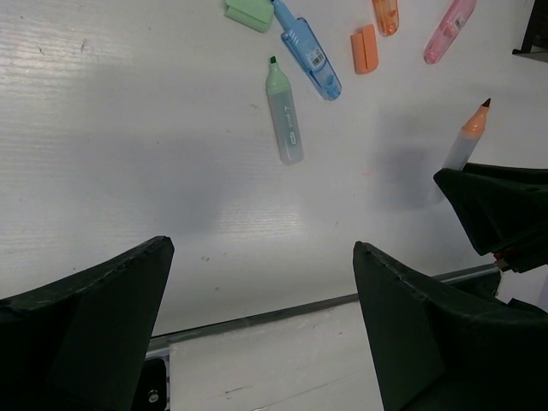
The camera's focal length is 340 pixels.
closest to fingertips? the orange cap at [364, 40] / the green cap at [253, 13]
The green cap
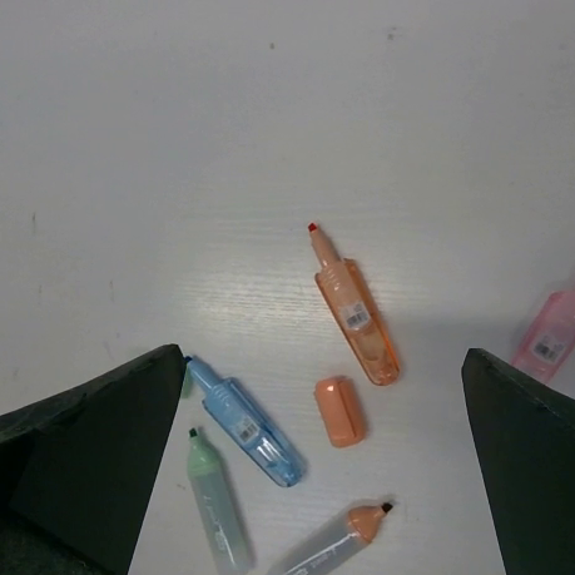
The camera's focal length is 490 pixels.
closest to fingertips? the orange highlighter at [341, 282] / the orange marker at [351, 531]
The orange highlighter
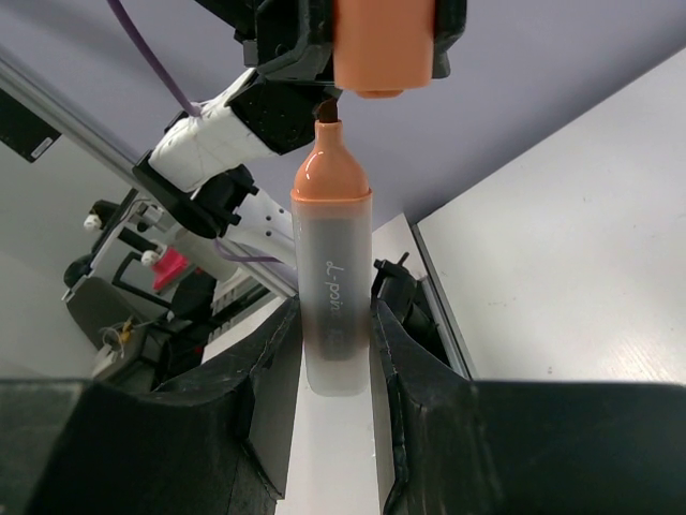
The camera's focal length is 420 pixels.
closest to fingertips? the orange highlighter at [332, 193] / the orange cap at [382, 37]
The orange highlighter
